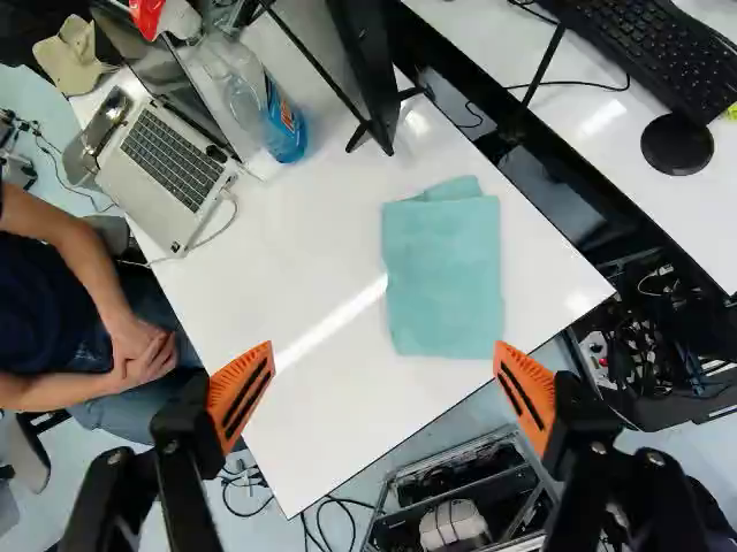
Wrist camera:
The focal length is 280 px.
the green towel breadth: 6.5 in
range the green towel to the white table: 9.6 in
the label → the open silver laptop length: 11.6 in
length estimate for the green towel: 10.3 in
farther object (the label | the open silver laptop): the open silver laptop
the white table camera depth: 19.0 in
